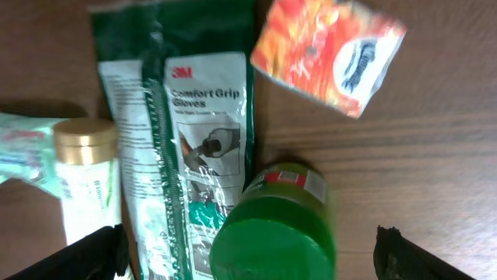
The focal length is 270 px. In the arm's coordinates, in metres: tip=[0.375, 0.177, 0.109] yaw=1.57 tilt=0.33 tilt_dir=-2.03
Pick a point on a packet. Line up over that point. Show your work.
Packet: at (327, 46)
Where the gripper would land: (290, 149)
Gap right in the picture ≈ 0.021 m
Gap up in the picture ≈ 0.072 m
Picture right, in the arm's axes = (cos(yaw), sin(yaw)) = (cos(1.57), sin(1.57)) = (0.001, 1.000)
Picture up, in the arm's axes = (-sin(yaw), cos(yaw)) = (-1.000, 0.001)
Move = gap right * picture right + gap up * picture up = 0.021 * (0.001, 1.000) + 0.072 * (-1.000, 0.001) = (-0.072, 0.021) m
Goal = tip + move = (0.375, 0.177) + (-0.072, 0.021) = (0.303, 0.198) m
Length of the move = sqrt((-0.072)^2 + 0.021^2) = 0.075 m
Lined up to begin with (within 0.02 m)? 0.075 >= 0.02, so no
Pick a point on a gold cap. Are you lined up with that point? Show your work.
Gold cap: at (85, 136)
Where the gripper would land: (290, 149)
Gap right in the picture ≈ -0.155 m
Gap up in the picture ≈ 0.008 m
Picture right, in the arm's axes = (cos(yaw), sin(yaw)) = (cos(1.57), sin(1.57)) = (0.001, 1.000)
Picture up, in the arm's axes = (-sin(yaw), cos(yaw)) = (-1.000, 0.001)
Move = gap right * picture right + gap up * picture up = -0.155 * (0.001, 1.000) + 0.008 * (-1.000, 0.001) = (-0.008, -0.155) m
Goal = tip + move = (0.375, 0.177) + (-0.008, -0.155) = (0.367, 0.022) m
Length of the move = sqrt((-0.008)^2 + (-0.155)^2) = 0.155 m
Lined up (within 0.02 m)? 0.155 >= 0.02, so no
